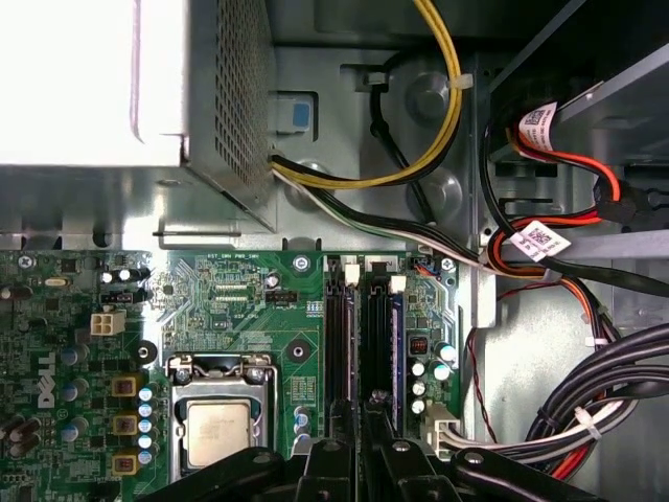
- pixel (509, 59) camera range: 216 millimeters
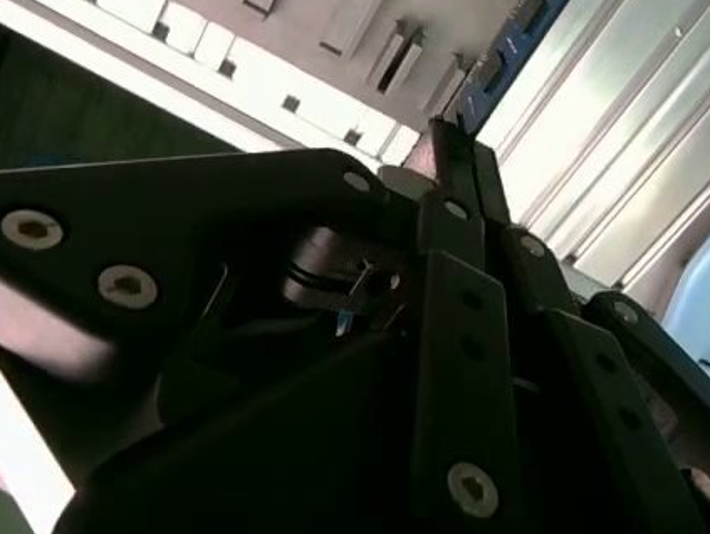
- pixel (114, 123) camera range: 1269 millimeters
